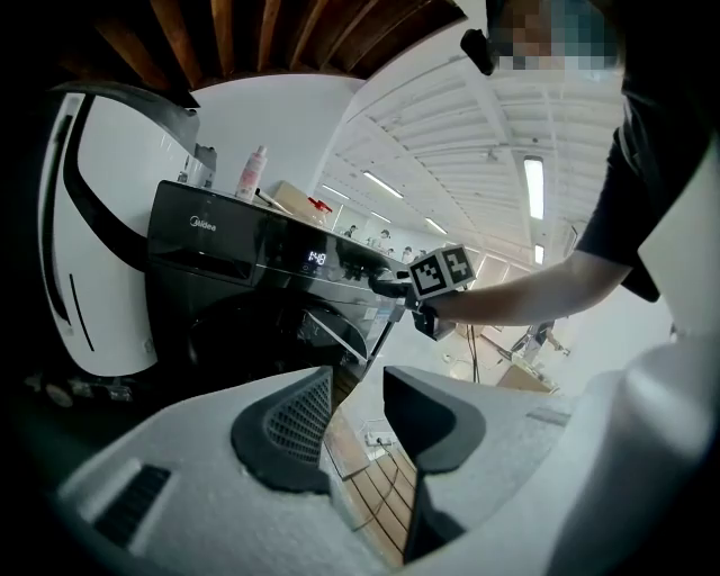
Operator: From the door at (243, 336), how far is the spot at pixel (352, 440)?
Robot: Just about 83.2 cm.
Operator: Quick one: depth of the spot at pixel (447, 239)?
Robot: The camera is 569.7 cm from the spot at pixel (447, 239).
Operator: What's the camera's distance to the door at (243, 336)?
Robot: Maybe 27.9 cm.
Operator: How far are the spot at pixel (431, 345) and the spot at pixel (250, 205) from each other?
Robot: Looks like 320.8 cm.
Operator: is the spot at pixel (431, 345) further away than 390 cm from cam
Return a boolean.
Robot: False
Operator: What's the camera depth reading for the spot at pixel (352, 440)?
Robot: The depth is 69.4 cm.
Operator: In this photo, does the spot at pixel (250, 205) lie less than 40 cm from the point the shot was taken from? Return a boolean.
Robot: True
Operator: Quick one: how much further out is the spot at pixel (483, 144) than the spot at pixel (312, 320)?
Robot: Close to 113.5 cm.
